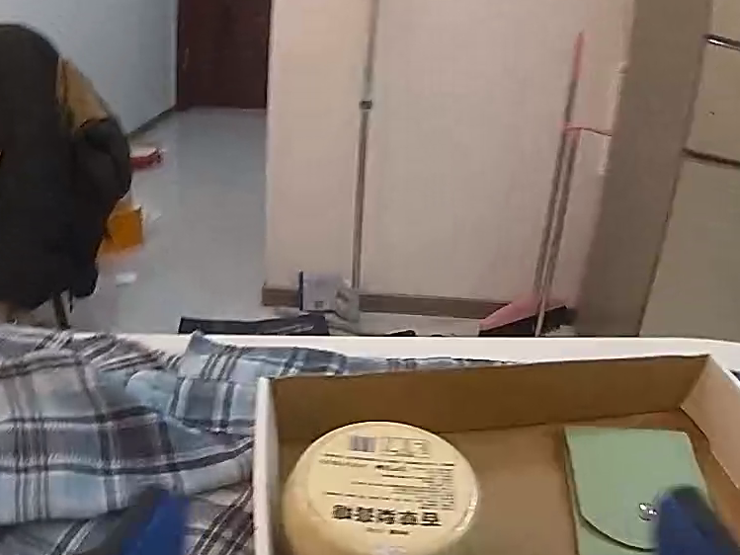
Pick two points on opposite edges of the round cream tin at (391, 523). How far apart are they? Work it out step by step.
Actual span ≈ 6.7 cm
Edge pixels: (281, 523), (478, 523)
Span in pixels = 478 − 281 = 197 px
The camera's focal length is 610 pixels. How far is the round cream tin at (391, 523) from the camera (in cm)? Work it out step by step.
Depth = focal length × actual span / span in pixels = 610 × 6.7 / 197 = 20.7 cm
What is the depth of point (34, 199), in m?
1.106
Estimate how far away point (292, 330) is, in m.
1.716
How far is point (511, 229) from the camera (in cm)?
173.0
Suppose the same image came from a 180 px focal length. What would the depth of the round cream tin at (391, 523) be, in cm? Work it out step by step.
Depth = focal length × actual span / span in pixels = 180 × 6.7 / 197 = 6.1 cm
